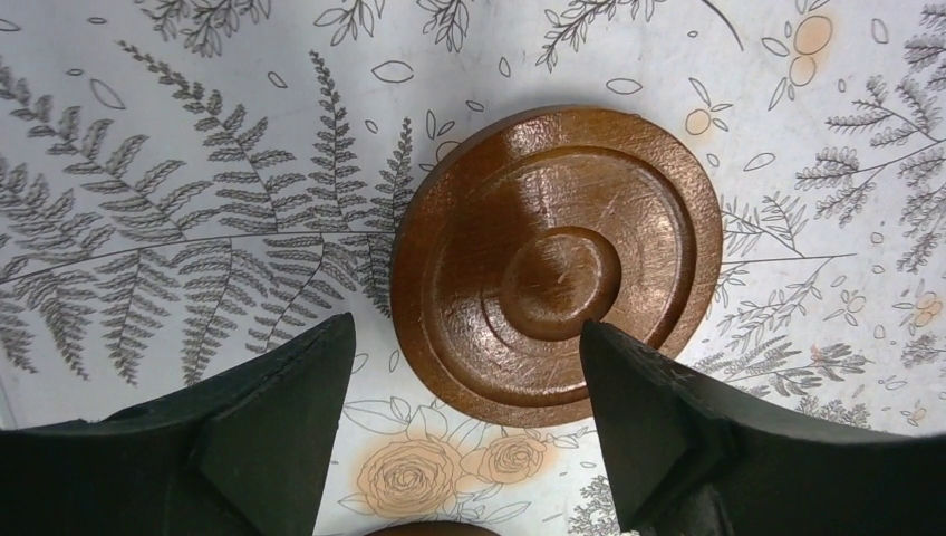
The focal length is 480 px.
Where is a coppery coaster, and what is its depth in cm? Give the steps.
Location: (560, 233)
Edges: (408, 360), (697, 159)
Size in pixels = √((697 - 408)² + (360 - 159)²) = 352 px
True size ≈ 10.7 cm
Depth = focal length × true size / size in pixels = 480 × 10.7 / 352 = 14.6 cm
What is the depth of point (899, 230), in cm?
18.4
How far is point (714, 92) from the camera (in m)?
0.146
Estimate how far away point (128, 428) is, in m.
0.062
